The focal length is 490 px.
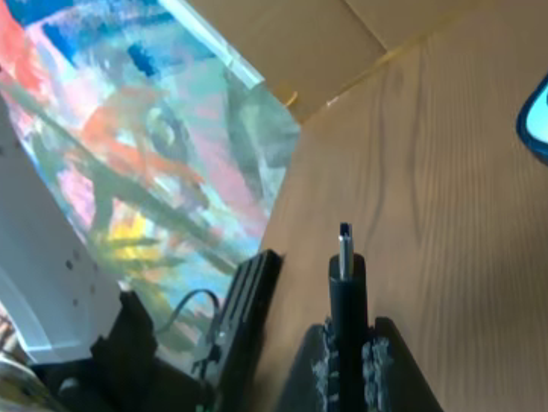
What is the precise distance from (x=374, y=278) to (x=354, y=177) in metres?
0.189

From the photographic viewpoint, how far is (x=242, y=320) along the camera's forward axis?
52.9 centimetres

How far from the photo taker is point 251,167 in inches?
40.08

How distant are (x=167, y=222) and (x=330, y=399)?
115.4 centimetres

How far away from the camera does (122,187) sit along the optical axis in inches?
45.30

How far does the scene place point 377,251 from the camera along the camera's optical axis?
18.28 inches

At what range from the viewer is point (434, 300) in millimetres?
366

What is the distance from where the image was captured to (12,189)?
0.331 metres

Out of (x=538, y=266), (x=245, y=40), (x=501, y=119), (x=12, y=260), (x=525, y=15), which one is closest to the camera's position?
(x=538, y=266)

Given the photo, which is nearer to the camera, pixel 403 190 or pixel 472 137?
pixel 472 137

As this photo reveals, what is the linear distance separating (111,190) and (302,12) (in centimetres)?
63.5

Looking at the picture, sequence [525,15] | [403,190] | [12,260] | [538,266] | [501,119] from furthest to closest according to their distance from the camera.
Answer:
[525,15], [403,190], [501,119], [12,260], [538,266]

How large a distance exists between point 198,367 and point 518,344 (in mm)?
323

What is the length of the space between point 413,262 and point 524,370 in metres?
0.148

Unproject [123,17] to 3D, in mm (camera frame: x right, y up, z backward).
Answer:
(-255, 324, -864)

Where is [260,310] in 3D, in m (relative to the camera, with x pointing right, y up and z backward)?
(-0.013, -0.113, -0.545)

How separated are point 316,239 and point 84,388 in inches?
10.90

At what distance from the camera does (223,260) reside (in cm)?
123.6

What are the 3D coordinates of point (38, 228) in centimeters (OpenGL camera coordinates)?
(-15.3, -1.4, -34.5)

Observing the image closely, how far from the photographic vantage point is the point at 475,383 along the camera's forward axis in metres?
0.295

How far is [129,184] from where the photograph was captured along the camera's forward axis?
1137 mm

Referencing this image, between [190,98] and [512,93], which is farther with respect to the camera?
[190,98]

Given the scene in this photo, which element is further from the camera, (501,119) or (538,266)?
(501,119)
